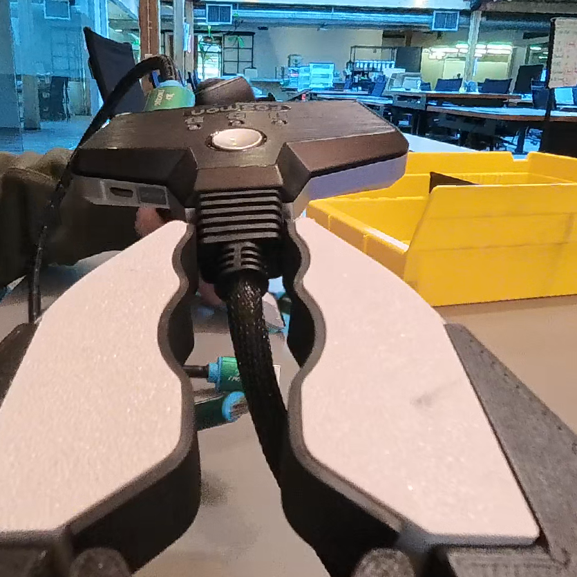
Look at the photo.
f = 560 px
Operator: How far is it from the point at x=242, y=555 over to the point at x=137, y=423, in centimeters? Answer in JSON.
Robot: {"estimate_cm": 16.1}
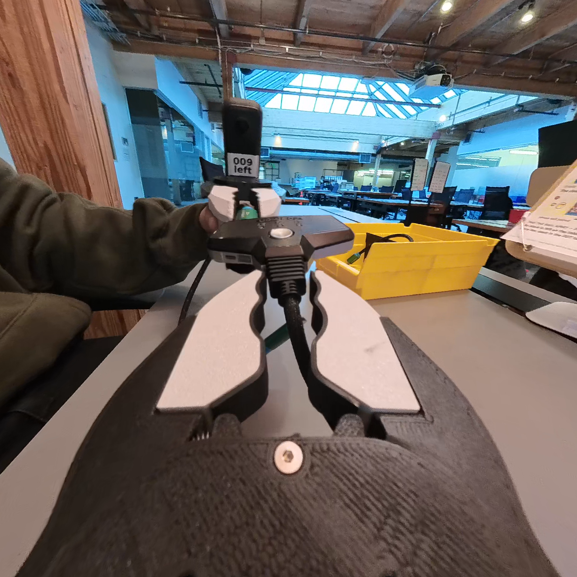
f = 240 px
Operator: How far is it from the yellow bin at x=405, y=265 over to the point at x=404, y=44, in centimeters? Answer in JSON.
Robot: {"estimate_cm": 537.5}
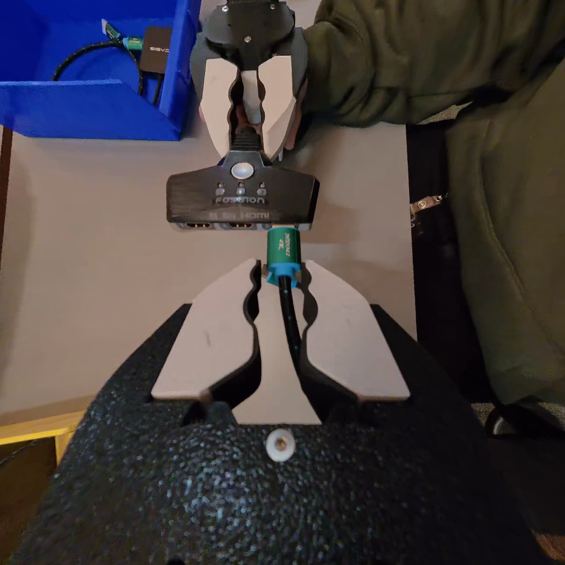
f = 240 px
Operator: How far is it from the tabletop at x=76, y=244 over to the blue bin at x=91, y=107, in centimeters? Answer in JSON.
Robot: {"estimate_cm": 17.8}
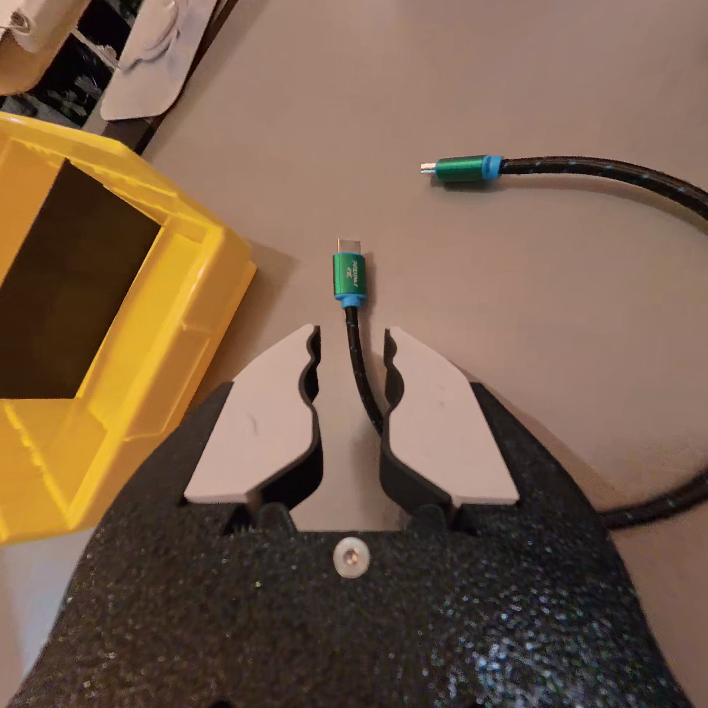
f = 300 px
Operator: How far is it from the point at x=611, y=365 over to the point at x=241, y=530, in centimeters? Answer in JSON.
Robot: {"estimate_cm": 15.5}
